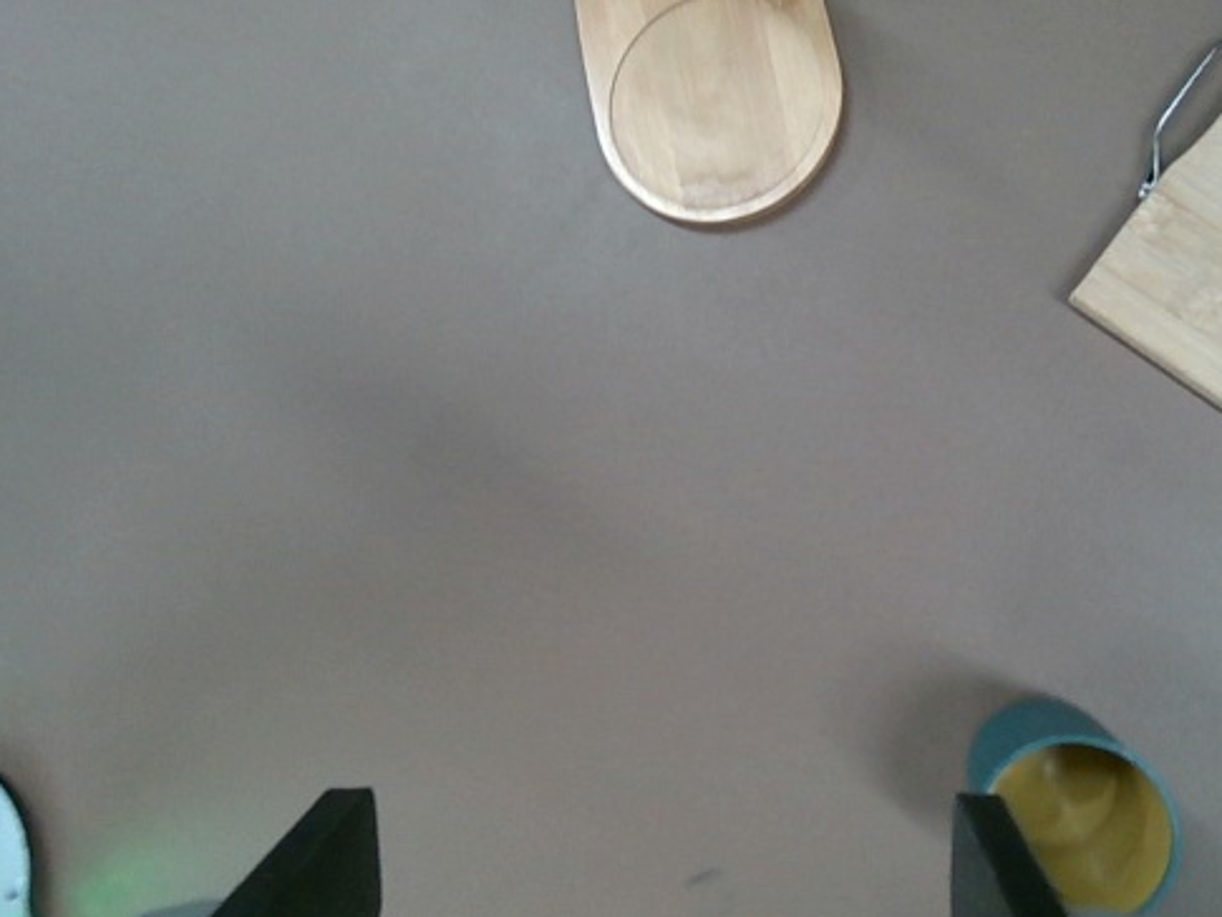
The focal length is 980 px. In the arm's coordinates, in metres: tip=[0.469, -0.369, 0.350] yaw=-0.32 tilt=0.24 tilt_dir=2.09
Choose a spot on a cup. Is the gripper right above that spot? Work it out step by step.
Cup: at (1097, 814)
Where the gripper would land: (834, 643)
Offset right in the image ≈ 0.128 m
Offset up in the image ≈ -0.085 m
Image right, in the arm's axes = (cos(yaw), sin(yaw)) = (cos(-0.32), sin(-0.32)) = (0.949, -0.315)
Image up, in the arm's axes = (-sin(yaw), cos(yaw)) = (0.315, 0.949)
Move = offset right × image right + offset up × image up = 0.128 × (0.949, -0.315) + (-0.085) × (0.315, 0.949) = (0.095, -0.121) m
Target = tip + move = (0.469, -0.369) + (0.095, -0.121) = (0.564, -0.490) m
Distance to move = √(0.095² + (-0.121)²) = 0.154 m
Lined up (within 0.02 m)? 0.154 ≥ 0.02, so no
